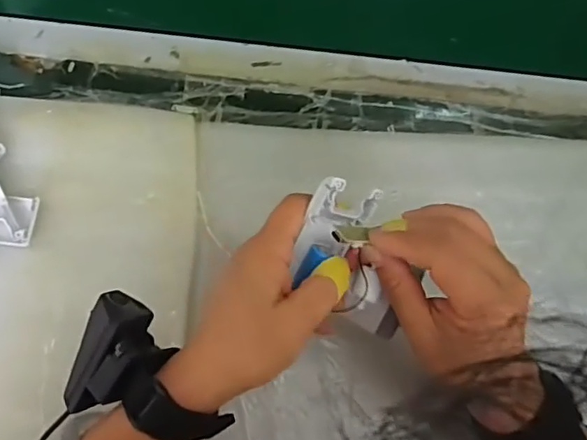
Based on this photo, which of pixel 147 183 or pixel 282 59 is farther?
pixel 282 59

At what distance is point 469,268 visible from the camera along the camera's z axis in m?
0.305

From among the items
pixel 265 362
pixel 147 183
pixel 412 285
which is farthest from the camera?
pixel 147 183

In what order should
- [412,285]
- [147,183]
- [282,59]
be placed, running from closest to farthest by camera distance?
[412,285], [147,183], [282,59]

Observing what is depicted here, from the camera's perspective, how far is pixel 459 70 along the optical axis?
524mm

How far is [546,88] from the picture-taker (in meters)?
0.532

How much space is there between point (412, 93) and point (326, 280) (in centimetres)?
26.7

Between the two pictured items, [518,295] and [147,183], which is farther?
[147,183]

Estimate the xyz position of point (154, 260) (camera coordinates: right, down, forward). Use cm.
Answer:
(-11.1, 3.2, 43.2)

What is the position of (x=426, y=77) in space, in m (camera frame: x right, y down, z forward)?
(0.122, -0.133, 0.527)

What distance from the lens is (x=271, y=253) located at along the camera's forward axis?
321mm

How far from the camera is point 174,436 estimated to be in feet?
1.024

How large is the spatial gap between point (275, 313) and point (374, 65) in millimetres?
313

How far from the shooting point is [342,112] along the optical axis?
0.506 metres

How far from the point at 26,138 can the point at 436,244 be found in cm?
33.9

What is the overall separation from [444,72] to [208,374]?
1.189 feet

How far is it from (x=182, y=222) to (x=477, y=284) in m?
0.237

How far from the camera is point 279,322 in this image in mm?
304

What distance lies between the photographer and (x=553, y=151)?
508 mm

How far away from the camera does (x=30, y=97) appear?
46.9 centimetres

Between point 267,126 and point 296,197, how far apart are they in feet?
0.541

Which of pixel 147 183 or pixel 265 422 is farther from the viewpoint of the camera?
pixel 147 183

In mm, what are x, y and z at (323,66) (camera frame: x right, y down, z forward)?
(28, -145, 523)
